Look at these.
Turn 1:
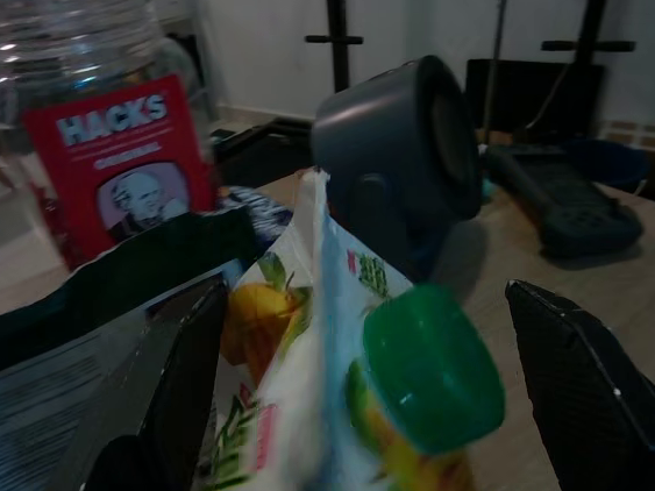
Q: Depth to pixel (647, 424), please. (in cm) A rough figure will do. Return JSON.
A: {"estimate_cm": 6}
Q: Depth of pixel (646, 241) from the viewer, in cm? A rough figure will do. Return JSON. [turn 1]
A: {"estimate_cm": 39}
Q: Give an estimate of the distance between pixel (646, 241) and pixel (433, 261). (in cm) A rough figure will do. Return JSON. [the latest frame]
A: {"estimate_cm": 18}
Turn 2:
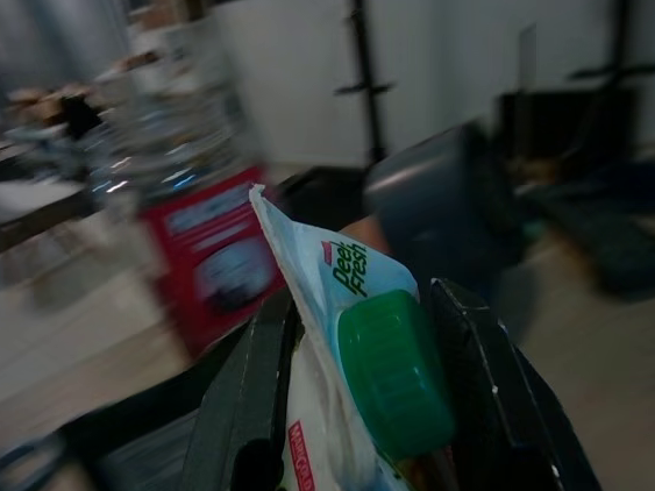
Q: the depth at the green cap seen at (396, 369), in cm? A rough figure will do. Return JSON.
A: {"estimate_cm": 7}
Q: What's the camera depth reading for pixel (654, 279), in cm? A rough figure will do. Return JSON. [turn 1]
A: {"estimate_cm": 35}
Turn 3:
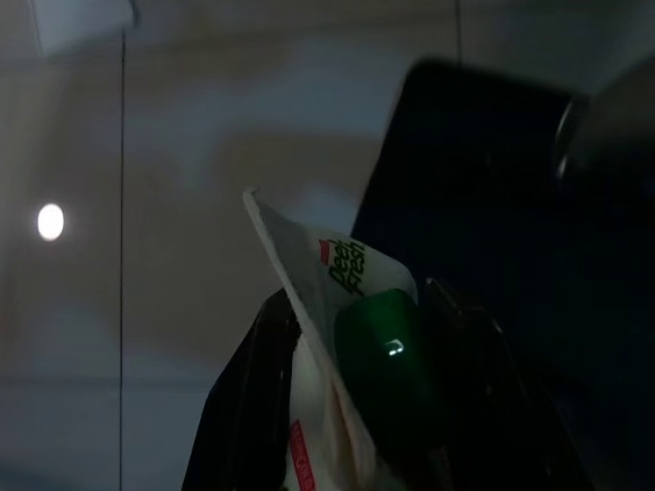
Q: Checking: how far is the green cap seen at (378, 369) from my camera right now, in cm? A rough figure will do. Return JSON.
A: {"estimate_cm": 8}
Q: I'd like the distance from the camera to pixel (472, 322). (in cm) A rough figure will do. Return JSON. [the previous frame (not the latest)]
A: {"estimate_cm": 8}
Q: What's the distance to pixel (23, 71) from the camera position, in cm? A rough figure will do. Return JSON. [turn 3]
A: {"estimate_cm": 90}
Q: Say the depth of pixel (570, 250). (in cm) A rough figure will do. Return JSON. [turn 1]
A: {"estimate_cm": 39}
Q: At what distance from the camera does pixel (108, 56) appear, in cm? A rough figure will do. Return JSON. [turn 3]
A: {"estimate_cm": 87}
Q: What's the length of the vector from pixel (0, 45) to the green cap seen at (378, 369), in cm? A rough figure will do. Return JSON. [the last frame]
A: {"estimate_cm": 113}
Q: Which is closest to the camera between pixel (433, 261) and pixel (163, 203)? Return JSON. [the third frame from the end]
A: {"estimate": "pixel (163, 203)"}
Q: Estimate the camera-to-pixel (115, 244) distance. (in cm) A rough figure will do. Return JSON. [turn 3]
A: {"estimate_cm": 85}
